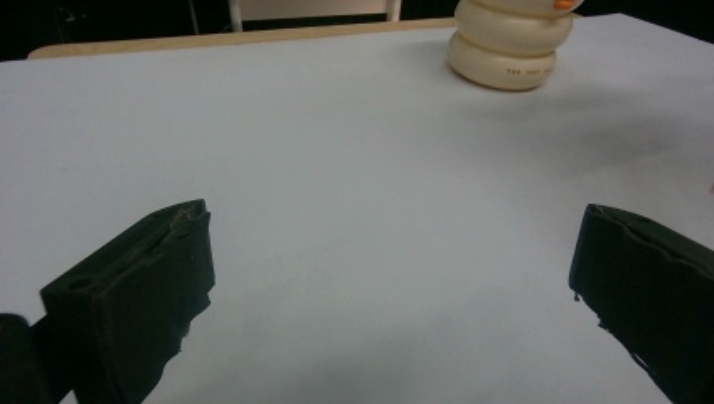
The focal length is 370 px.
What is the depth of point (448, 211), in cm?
21.5
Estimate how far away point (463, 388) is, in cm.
14.1
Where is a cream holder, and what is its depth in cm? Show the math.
Pixel: (512, 32)
Edge pixels: (450, 45), (559, 45)
Size in pixels = 559 - 450 = 109 px
Physical size ≈ 9.4 cm
Distance = focal length · physical size / size in pixels = 370 · 9.4 / 109 = 31.9 cm
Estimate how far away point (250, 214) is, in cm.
20.3
